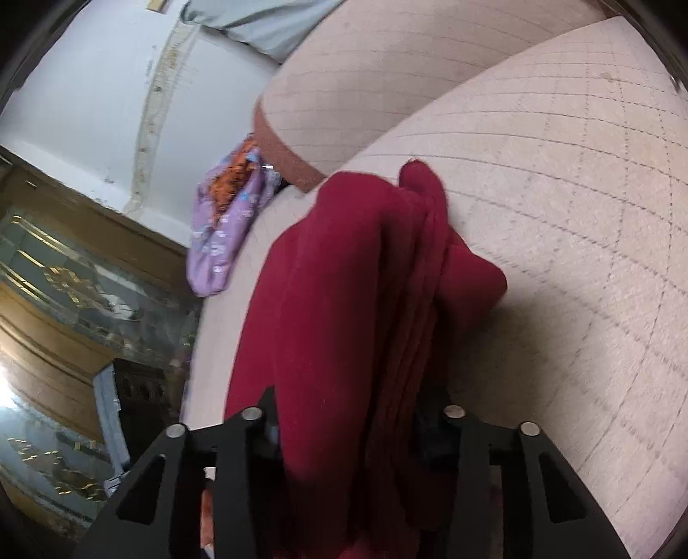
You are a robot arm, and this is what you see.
- Taking depth into account, what's the distance between point [178, 287] and point [367, 377]? I need it in millimetres.
- 1283 mm
- How far into the scene is point [159, 159], counting from the camera? I need it in millimetres.
- 739 mm
- In this picture, how far from the camera is point [367, 377]? I need it in millimetres.
- 72 mm
- depth from camera for point [403, 289]
I need it in millimetres.
- 92 mm
- I'd like the distance from the camera to point [490, 326]. I need it in millimetres.
- 129 mm
- Can you estimate how far point [159, 159] is from point [373, 127]? I need it in millimetres.
- 906 mm
